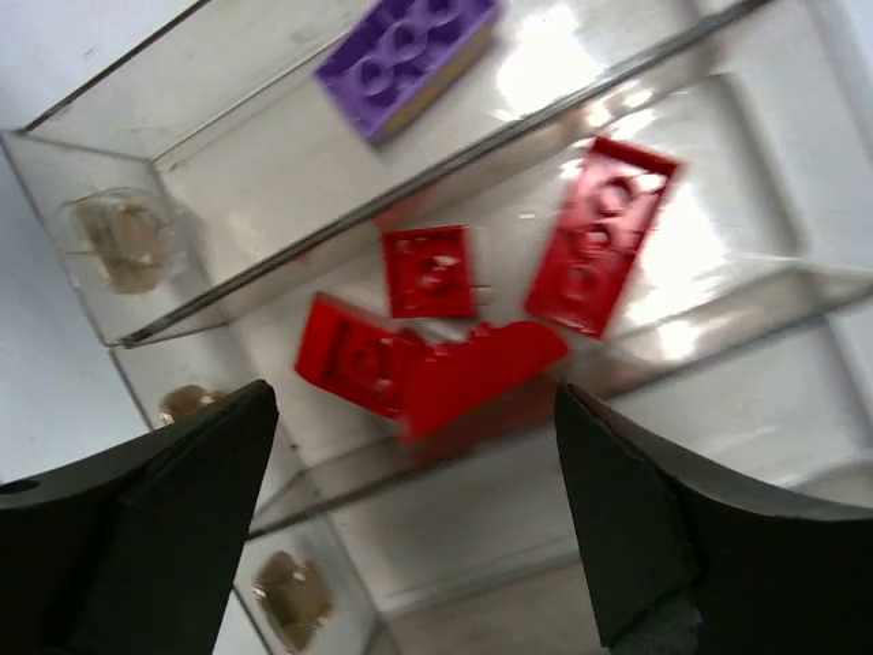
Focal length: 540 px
TCP advance needed to reach the purple lego at [407, 51] (metres)	0.11
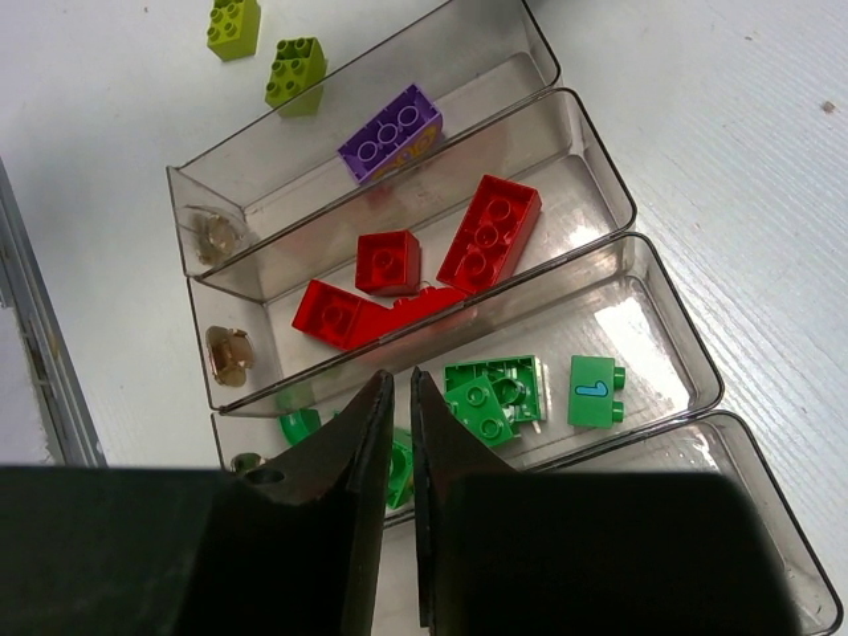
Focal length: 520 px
TCP advance needed to reach the yellow-green lego at [298, 66] (metres)	0.28
